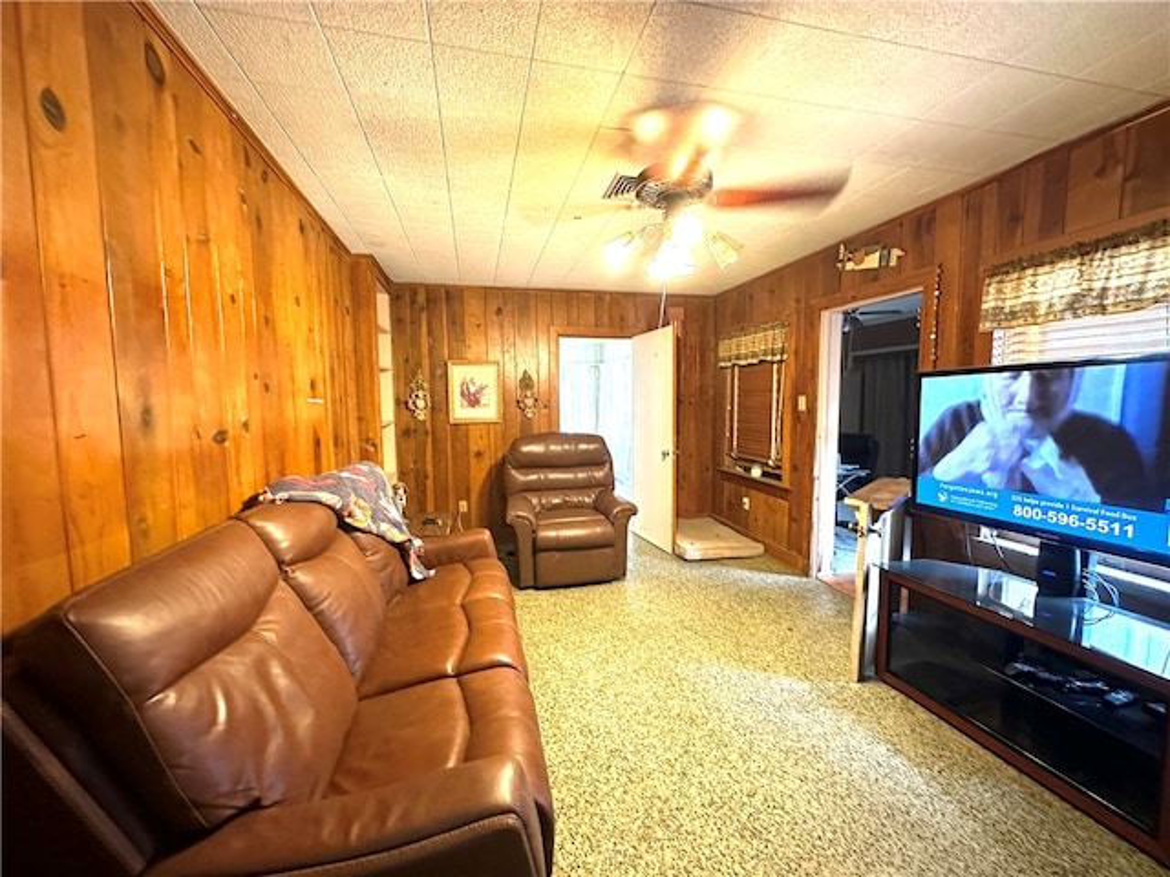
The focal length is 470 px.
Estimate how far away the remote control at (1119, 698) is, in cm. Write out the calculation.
Opposite edges: (1101, 701), (1138, 695)
Real span parallel to the image plane: about 13.2 cm
Span in pixels = sqrt((1138 - 1101)^2 + (701 - 695)^2) = 37 px
Depth = focal length * real span / span in pixels = 470 * 13.2 / 37 = 167.7 cm
